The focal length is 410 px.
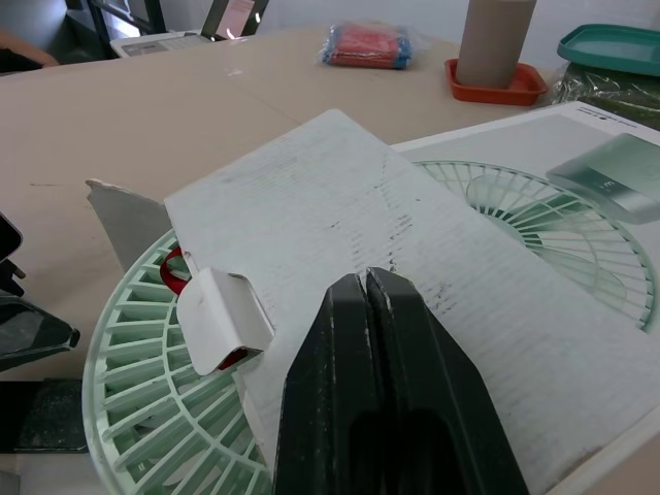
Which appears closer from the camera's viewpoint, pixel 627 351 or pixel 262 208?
pixel 627 351

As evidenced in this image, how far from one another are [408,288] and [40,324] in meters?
0.17

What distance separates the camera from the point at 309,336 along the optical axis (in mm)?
74

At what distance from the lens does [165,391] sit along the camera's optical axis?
4.53 inches

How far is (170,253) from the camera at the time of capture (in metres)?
0.15

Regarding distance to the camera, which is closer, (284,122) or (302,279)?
(302,279)

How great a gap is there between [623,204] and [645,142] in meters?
0.07

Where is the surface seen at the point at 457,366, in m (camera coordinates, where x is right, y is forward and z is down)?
(0.021, 0.066, 0.019)

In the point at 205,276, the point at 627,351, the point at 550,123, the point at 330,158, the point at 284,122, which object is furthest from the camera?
the point at 284,122

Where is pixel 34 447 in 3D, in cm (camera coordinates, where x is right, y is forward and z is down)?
(-12.4, 16.7, 8.1)

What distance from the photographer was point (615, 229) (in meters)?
0.15

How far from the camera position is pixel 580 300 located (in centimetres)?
10.0

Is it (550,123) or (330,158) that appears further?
(550,123)

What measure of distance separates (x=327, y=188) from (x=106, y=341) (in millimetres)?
86

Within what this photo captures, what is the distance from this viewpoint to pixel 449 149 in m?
0.20

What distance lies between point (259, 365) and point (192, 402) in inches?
1.00

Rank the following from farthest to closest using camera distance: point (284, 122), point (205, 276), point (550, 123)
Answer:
point (284, 122) → point (550, 123) → point (205, 276)

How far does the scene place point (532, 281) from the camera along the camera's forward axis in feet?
0.35

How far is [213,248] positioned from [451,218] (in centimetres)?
7.9

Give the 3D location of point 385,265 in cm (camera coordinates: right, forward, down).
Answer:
(1.5, 11.6, 0.4)

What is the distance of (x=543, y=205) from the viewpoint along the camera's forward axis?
15.8 centimetres

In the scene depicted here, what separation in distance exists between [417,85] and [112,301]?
1.515 feet

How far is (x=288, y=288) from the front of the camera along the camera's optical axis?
0.12 m
